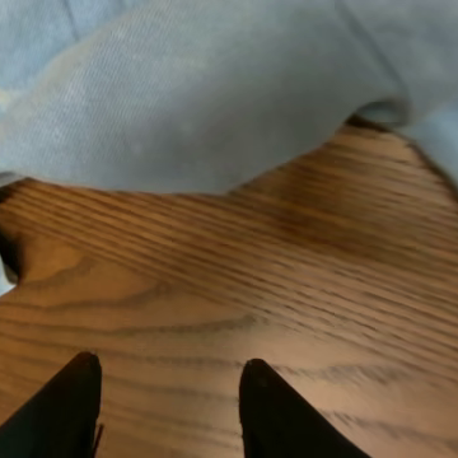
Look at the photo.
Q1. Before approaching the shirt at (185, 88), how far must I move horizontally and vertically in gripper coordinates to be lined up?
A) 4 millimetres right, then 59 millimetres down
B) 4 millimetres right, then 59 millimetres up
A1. B)

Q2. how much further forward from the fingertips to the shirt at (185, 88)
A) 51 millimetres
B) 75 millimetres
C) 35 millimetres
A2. C)

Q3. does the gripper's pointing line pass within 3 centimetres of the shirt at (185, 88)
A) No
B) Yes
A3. A)

